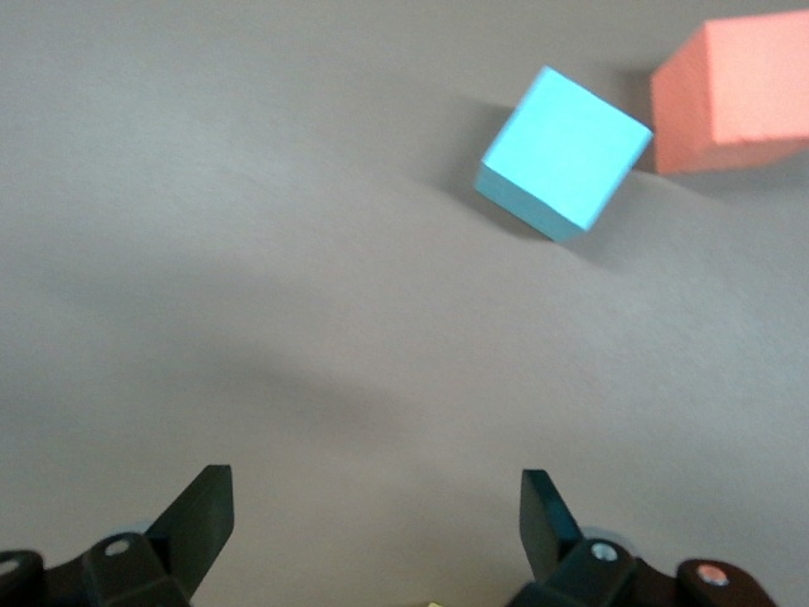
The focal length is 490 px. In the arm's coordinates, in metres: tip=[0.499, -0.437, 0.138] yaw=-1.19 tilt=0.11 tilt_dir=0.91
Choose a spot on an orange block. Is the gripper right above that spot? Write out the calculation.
Orange block: pixel (741, 96)
Going straight down, the gripper lands at: (405, 410)
Error right in the picture ~ 0.170 m
Error up in the picture ~ 0.163 m
Picture right, in the arm's axes = (cos(yaw), sin(yaw)) = (cos(-1.19), sin(-1.19)) = (0.372, -0.928)
Picture up, in the arm's axes = (-sin(yaw), cos(yaw)) = (0.928, 0.372)
Move = error right * picture right + error up * picture up = 0.170 * (0.372, -0.928) + 0.163 * (0.928, 0.372) = (0.215, -0.097) m
Target = tip + move = (0.499, -0.437) + (0.215, -0.097) = (0.714, -0.534) m
Length of the move = sqrt(0.215**2 + (-0.097)**2) = 0.236 m
Lined up (within 0.02 m)? 0.236 >= 0.02, so no
